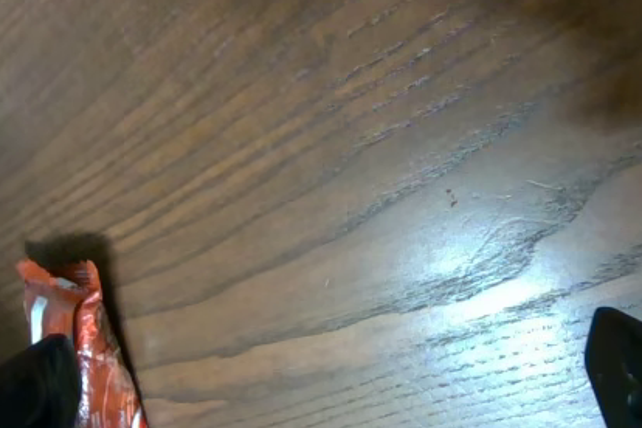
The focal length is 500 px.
Question: Could you work out how far sideways the hand has to go to line up with the packet in inches? Leave out the unit. Use signs: + is right.
Answer: -4.3

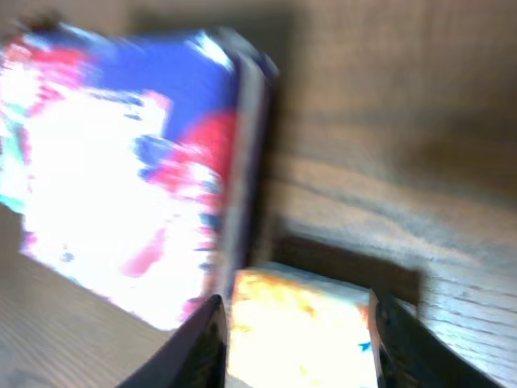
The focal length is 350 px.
Question: Could you work out how far sideways the hand has to go to line up with the bar wrapper at column 122, row 118 in inches? Leave out the unit. Count right as positive.
Answer: -2.6

